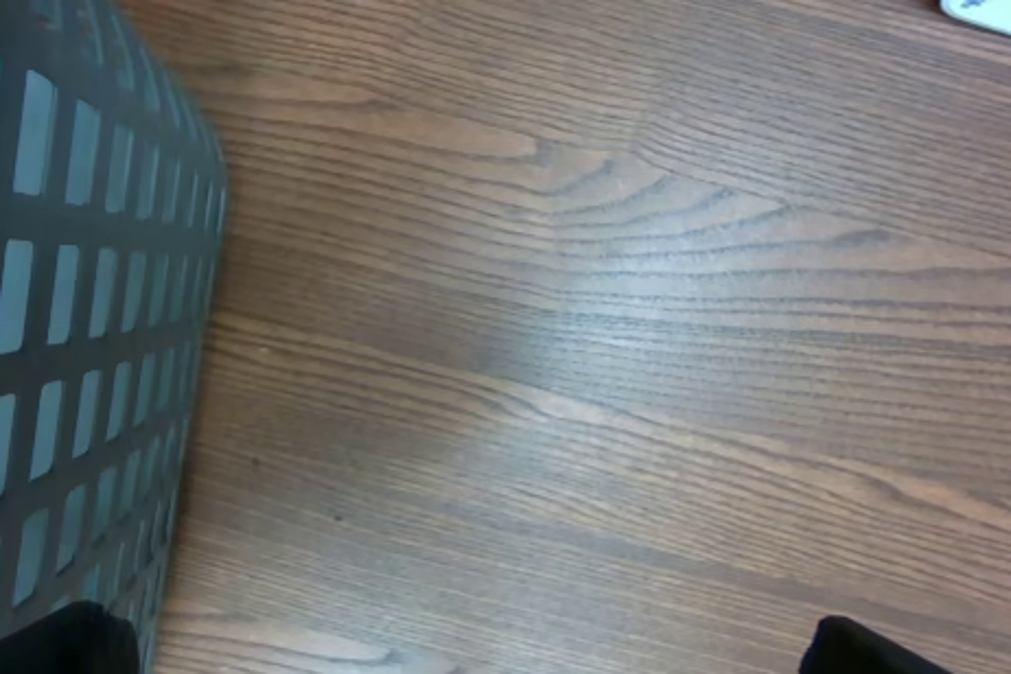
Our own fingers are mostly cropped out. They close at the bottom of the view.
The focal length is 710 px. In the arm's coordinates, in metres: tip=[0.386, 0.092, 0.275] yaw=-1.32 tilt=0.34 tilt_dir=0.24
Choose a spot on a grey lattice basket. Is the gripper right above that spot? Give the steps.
Grey lattice basket: pixel (44, 292)
Spot straight below the gripper: (458, 397)
Gap right in the picture ≈ -0.101 m
Gap up in the picture ≈ 0.049 m
Picture right, in the arm's axes = (cos(yaw), sin(yaw)) = (cos(-1.32), sin(-1.32)) = (0.248, -0.969)
Picture up, in the arm's axes = (-sin(yaw), cos(yaw)) = (0.969, 0.248)
Move = gap right × picture right + gap up × picture up = -0.101 × (0.248, -0.969) + 0.049 × (0.969, 0.248) = (0.022, 0.110) m
Goal = tip + move = (0.386, 0.092) + (0.022, 0.110) = (0.408, 0.202) m
Length of the move = √(0.022² + 0.110²) = 0.112 m
Lined up (within 0.02 m)? 0.112 ≥ 0.02, so no
